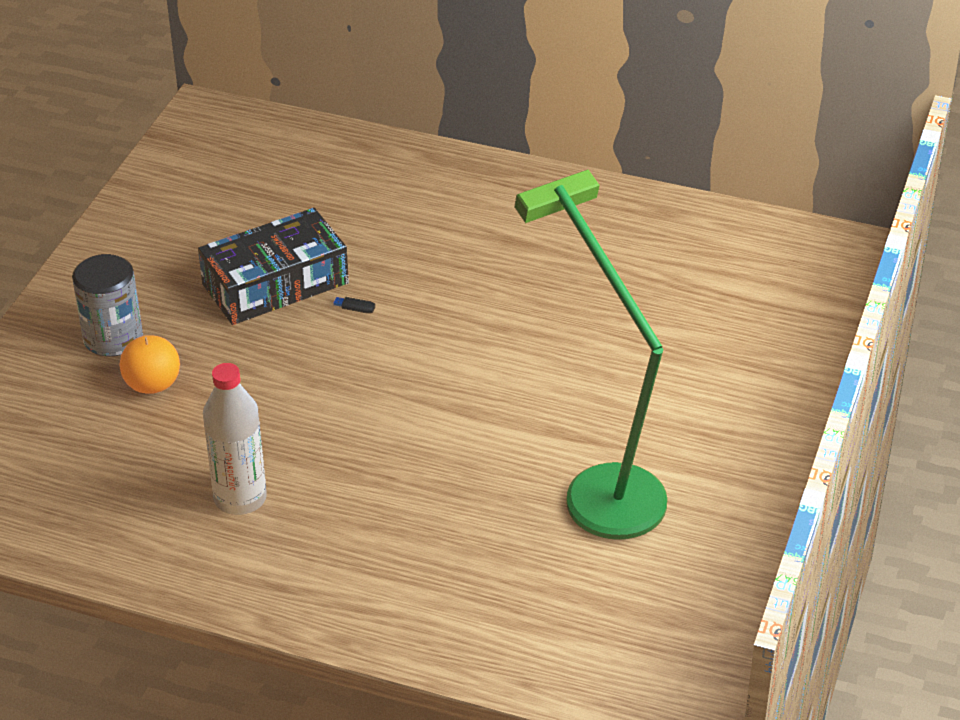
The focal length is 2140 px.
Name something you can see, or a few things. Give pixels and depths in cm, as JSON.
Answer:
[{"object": "can", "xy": [107, 304], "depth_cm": 258.7}, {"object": "USB stick", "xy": [355, 304], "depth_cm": 270.3}]

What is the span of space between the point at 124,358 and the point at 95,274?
113mm

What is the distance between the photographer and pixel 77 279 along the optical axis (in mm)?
2587

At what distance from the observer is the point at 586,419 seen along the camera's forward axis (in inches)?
100.84

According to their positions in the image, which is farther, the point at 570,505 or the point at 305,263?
the point at 305,263

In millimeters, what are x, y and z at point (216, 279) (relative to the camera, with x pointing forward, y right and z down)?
(2680, -330, -101)

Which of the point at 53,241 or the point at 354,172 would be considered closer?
the point at 354,172

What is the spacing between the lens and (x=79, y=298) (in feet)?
8.513

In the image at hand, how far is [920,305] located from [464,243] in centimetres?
118.3

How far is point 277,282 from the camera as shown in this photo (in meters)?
2.684

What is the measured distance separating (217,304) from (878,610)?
1.129 meters

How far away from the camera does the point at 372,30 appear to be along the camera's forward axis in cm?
290.1

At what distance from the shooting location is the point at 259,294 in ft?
8.794

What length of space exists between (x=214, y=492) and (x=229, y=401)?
147 millimetres

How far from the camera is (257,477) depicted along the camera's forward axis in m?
2.426

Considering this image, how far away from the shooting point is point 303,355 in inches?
104.25

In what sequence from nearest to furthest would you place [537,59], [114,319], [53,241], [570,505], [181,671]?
[570,505] → [114,319] → [537,59] → [181,671] → [53,241]

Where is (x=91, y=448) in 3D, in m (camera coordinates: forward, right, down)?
(2.529, -0.459, 0.105)
